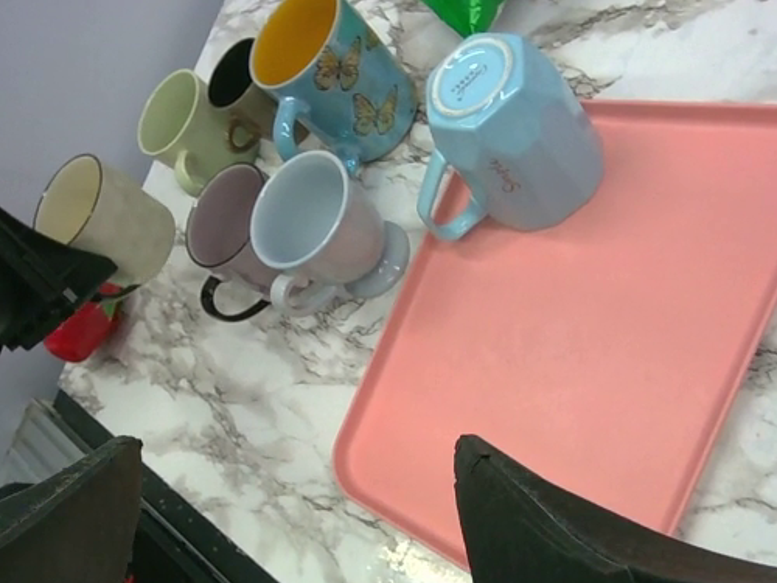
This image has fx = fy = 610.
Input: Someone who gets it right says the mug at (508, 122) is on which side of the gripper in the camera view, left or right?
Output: Right.
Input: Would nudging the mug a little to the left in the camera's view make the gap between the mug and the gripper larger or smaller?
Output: Smaller.
